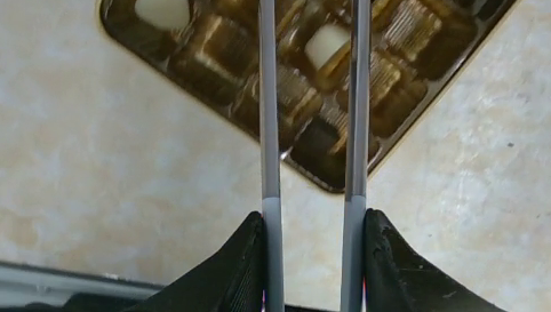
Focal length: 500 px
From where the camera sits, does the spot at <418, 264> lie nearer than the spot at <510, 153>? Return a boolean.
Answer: true
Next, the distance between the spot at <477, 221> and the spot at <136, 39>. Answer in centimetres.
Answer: approximately 26.7 cm
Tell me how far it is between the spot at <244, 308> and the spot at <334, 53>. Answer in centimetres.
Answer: approximately 23.1 cm
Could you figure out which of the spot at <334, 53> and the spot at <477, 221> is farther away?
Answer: the spot at <477, 221>
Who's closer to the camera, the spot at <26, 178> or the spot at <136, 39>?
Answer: the spot at <136, 39>
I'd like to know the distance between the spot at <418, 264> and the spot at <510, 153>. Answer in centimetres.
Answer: approximately 28.2 cm
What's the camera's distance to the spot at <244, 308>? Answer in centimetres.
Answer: approximately 8.0 cm
